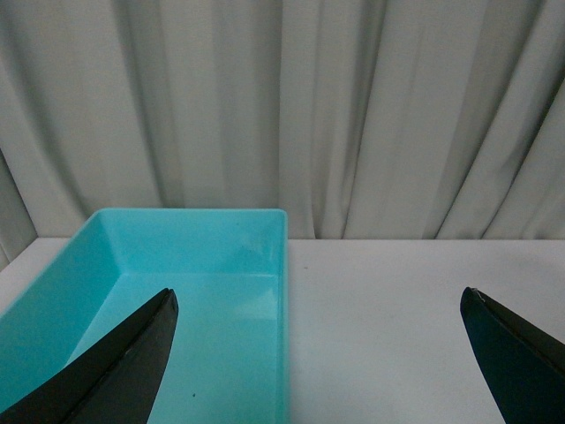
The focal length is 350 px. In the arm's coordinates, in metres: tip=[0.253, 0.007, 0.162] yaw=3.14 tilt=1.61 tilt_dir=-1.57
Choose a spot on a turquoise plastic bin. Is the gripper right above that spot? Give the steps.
Turquoise plastic bin: at (221, 258)
Going straight down, the gripper lands: below the picture
Offset right in the picture ≈ -0.087 m
Offset up in the picture ≈ 0.318 m
Picture right, in the arm's axes = (cos(yaw), sin(yaw)) = (cos(3.14), sin(3.14)) = (-1.000, 0.002)
Picture up, in the arm's axes = (-sin(yaw), cos(yaw)) = (-0.002, -1.000)
Move = offset right * picture right + offset up * picture up = -0.087 * (-1.000, 0.002) + 0.318 * (-0.002, -1.000) = (0.086, -0.318) m
Target = tip + move = (0.253, 0.007) + (0.086, -0.318) = (0.339, -0.311) m
Distance to move = sqrt(0.086^2 + (-0.318)^2) = 0.329 m
Lined up (within 0.02 m)? 0.329 >= 0.02, so no
